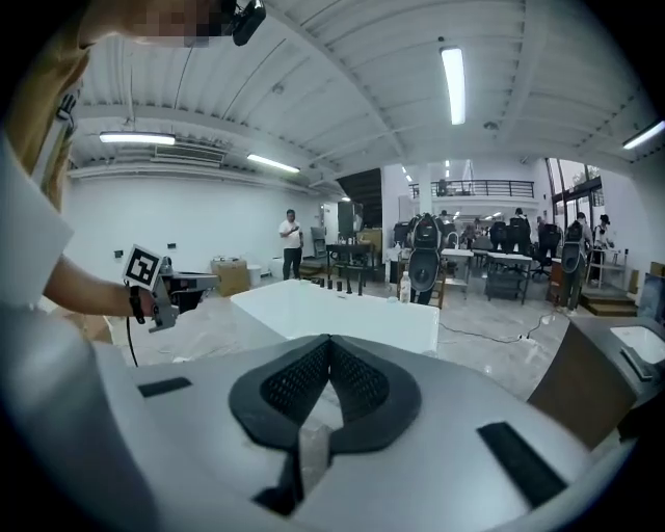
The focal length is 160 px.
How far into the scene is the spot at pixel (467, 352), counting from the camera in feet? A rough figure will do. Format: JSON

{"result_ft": 3}

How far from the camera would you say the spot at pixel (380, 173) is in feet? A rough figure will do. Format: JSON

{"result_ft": 11}

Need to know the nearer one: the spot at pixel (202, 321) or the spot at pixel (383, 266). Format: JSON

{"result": "spot at pixel (202, 321)"}

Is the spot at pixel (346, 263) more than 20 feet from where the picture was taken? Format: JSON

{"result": false}

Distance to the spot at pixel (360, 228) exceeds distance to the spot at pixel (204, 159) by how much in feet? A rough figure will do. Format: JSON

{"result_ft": 6}

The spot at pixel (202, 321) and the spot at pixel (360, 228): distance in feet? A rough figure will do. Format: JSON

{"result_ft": 12}

